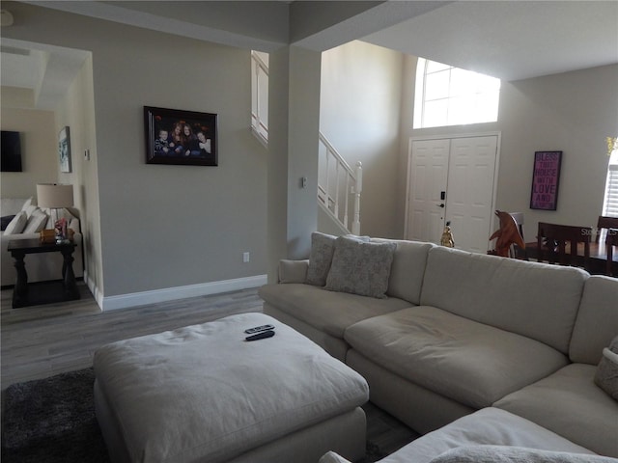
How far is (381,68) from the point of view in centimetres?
655

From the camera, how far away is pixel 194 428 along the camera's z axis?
1.36 m

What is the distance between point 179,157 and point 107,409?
2798 mm

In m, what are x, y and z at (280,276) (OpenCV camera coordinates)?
(-0.24, 0.38, 3.35)

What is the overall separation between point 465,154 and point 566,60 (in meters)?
1.81

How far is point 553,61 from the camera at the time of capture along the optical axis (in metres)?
4.52

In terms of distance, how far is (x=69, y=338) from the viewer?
319 cm

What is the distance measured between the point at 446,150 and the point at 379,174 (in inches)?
44.9

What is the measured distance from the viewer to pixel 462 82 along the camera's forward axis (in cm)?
614

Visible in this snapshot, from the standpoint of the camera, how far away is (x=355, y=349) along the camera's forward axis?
2.35 metres

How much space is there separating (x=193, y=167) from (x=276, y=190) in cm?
103

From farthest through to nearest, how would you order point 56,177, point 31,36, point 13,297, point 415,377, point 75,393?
point 56,177 → point 13,297 → point 31,36 → point 75,393 → point 415,377

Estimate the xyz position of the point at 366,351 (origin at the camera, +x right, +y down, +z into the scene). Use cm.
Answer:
(32, 67, 221)

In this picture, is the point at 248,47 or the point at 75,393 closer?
the point at 75,393

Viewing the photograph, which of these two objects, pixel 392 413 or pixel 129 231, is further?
pixel 129 231

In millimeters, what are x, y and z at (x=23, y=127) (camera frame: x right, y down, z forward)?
(-4751, -1728, 6590)

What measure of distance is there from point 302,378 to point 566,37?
4.13 metres

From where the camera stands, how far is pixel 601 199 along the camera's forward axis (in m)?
4.71

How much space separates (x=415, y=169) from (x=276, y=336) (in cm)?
529

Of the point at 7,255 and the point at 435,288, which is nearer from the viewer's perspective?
the point at 435,288

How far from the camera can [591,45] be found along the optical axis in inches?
158

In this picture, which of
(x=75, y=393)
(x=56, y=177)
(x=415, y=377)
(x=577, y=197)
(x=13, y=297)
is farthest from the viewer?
(x=56, y=177)

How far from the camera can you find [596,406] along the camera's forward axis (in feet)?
4.88
